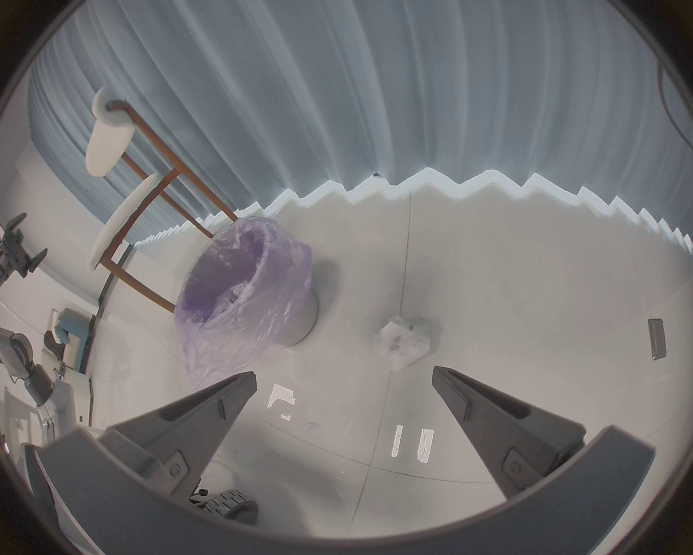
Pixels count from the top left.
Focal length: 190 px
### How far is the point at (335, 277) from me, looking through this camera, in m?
0.520 metres

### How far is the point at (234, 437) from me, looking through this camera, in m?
0.356 metres

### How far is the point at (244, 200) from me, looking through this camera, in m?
0.822 metres

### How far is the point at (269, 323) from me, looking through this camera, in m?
0.273 metres

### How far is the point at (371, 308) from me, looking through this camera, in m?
0.442 metres

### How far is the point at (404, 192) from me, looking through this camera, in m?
0.604 metres

